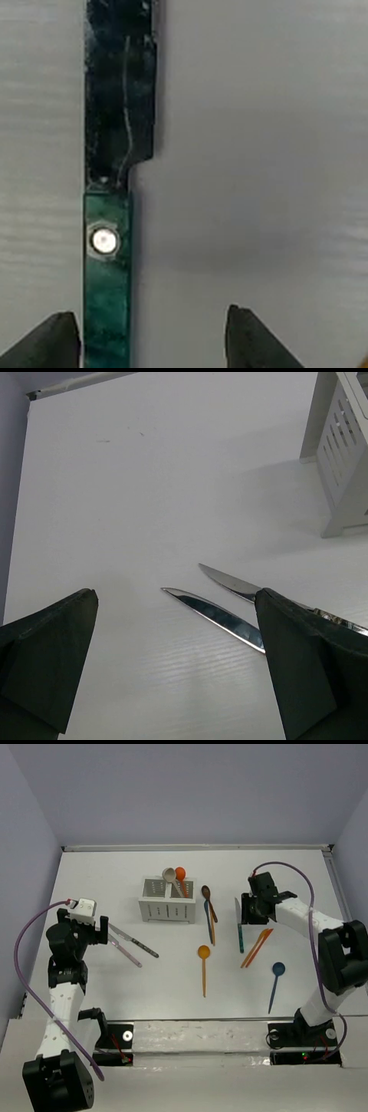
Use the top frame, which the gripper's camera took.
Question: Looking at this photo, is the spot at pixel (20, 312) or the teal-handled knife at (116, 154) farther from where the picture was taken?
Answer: The spot at pixel (20, 312)

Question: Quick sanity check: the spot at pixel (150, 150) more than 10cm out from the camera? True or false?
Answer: True

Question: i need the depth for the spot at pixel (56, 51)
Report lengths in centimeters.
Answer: Approx. 17.8cm

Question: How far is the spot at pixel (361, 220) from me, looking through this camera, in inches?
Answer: Approx. 7.2in

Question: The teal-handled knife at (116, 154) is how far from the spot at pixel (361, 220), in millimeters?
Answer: Approx. 64mm

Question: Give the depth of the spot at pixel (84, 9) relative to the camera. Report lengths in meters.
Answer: Approx. 0.174m

